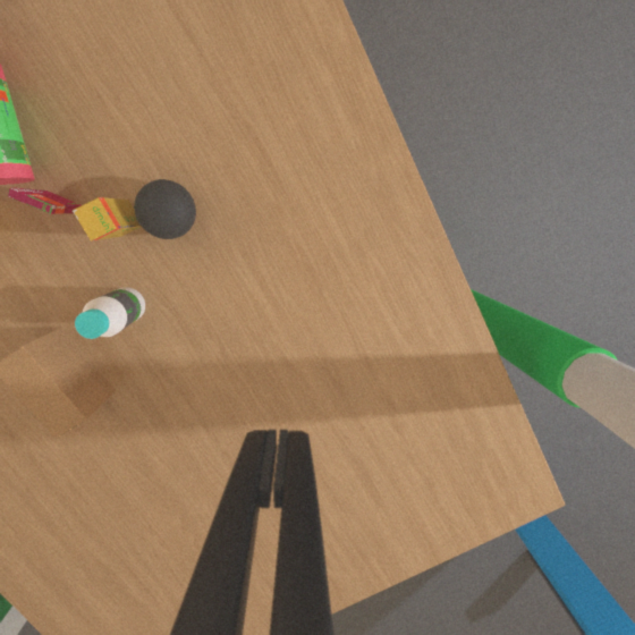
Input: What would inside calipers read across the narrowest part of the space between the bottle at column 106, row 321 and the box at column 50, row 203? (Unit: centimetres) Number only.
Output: 9.8
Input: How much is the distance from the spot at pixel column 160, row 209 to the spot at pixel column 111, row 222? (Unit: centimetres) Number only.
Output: 5.1
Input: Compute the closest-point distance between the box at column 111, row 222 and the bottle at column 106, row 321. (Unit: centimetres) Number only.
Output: 6.4
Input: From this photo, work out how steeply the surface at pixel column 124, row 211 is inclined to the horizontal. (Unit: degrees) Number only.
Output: 90
